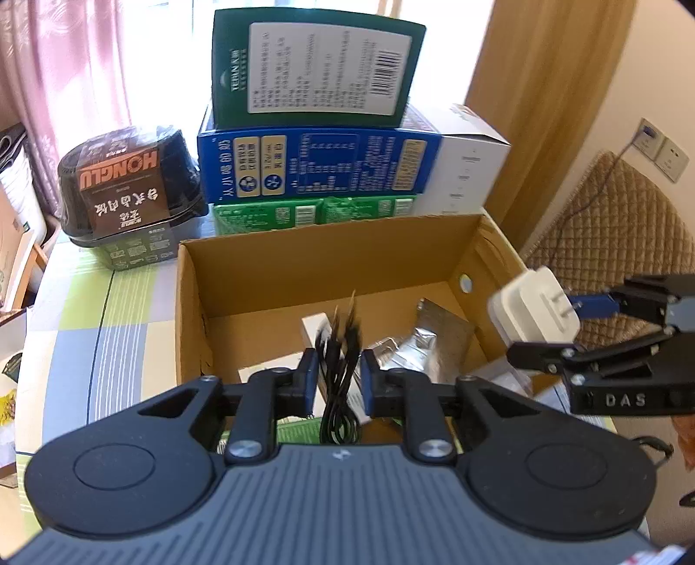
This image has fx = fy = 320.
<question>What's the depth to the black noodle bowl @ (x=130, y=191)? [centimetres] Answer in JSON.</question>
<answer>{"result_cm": 29.8}</answer>
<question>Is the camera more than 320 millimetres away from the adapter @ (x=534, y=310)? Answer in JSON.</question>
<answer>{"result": false}</answer>
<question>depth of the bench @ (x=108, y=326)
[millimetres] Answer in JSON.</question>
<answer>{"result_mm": 328}</answer>
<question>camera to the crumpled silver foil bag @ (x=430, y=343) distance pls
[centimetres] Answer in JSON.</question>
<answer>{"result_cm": 30.9}</answer>
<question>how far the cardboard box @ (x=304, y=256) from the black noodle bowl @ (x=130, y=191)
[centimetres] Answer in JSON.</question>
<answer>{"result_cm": 21.5}</answer>
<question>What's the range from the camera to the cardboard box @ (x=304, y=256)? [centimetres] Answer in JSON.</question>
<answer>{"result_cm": 32.7}</answer>
